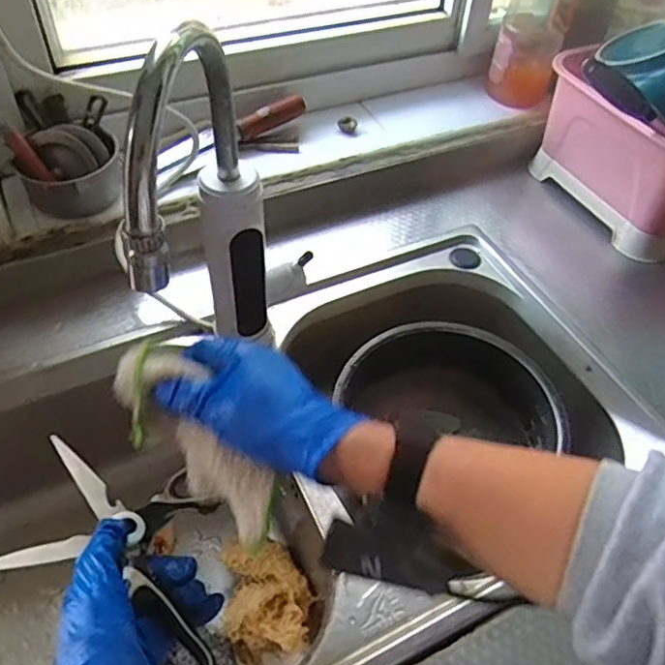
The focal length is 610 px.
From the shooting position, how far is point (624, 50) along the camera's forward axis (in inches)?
33.77

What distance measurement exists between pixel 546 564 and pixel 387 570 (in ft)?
0.269

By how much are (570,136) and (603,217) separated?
11.4 centimetres

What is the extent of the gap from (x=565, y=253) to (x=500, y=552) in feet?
2.005

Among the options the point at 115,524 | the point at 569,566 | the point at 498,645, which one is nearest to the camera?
the point at 569,566

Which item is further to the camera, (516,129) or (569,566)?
(516,129)

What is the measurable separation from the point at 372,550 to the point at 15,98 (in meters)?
0.617

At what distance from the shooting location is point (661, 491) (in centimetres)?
30.0

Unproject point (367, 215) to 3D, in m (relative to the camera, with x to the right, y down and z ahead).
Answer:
(0.053, -0.179, 0.923)

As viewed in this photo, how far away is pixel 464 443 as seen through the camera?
0.349m

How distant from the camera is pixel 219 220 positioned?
1.662 ft

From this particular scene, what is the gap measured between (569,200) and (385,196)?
256mm

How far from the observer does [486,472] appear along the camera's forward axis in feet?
1.082

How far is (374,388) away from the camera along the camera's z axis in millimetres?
871

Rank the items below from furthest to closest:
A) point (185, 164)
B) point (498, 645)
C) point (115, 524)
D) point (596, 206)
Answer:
point (596, 206) → point (185, 164) → point (498, 645) → point (115, 524)

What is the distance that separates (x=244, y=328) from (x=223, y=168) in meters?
0.166

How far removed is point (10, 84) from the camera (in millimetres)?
646

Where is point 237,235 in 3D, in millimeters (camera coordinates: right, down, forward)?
(-80, -82, 511)

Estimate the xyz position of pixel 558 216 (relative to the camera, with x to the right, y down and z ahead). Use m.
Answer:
(0.313, -0.161, 0.839)

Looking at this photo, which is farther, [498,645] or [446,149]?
[446,149]

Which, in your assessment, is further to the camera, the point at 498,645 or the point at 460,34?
the point at 460,34

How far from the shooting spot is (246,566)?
65.4 centimetres

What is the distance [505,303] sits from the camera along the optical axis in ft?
2.367
